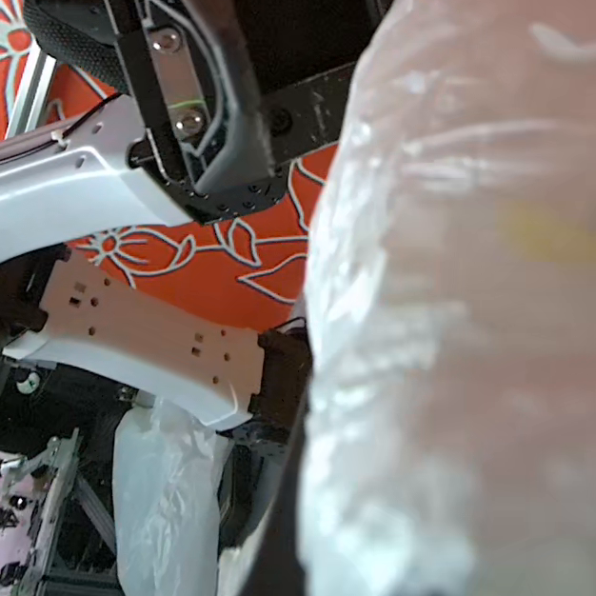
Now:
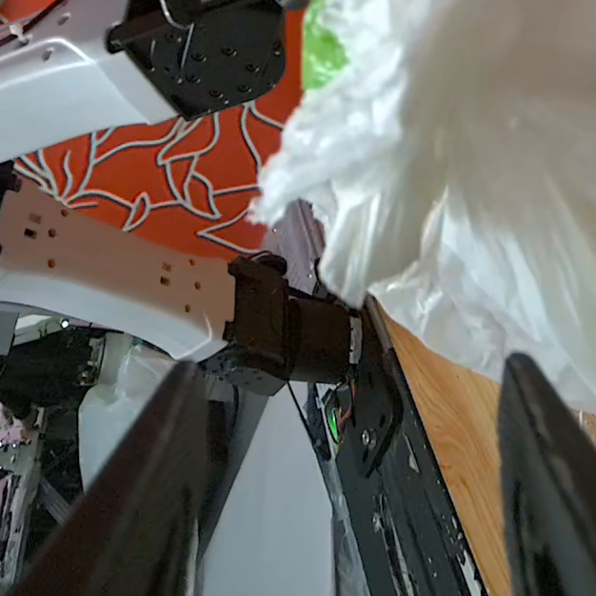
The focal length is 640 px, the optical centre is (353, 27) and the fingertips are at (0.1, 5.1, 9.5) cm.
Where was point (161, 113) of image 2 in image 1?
[177, 218]
